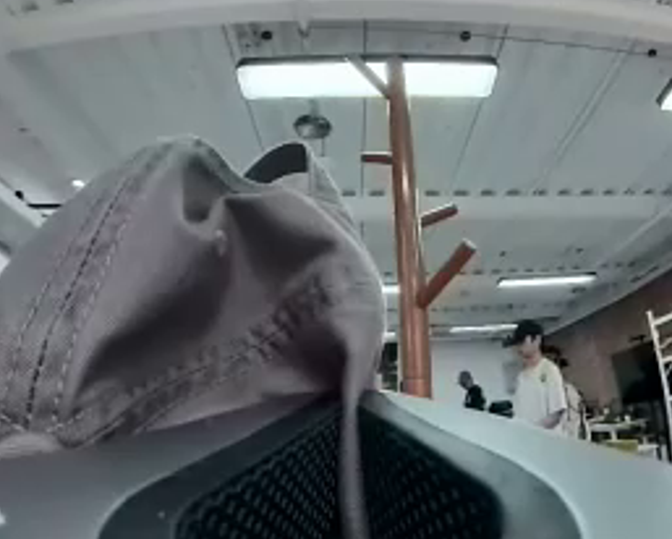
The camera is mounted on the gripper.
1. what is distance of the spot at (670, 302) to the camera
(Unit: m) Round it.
approximately 4.12 m
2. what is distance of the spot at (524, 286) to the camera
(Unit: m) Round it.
approximately 4.61 m
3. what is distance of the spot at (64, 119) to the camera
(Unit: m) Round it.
approximately 2.41 m
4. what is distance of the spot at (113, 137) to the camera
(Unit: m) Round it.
approximately 2.68 m
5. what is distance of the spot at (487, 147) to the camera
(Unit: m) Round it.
approximately 2.69 m
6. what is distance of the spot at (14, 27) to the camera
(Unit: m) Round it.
approximately 1.56 m
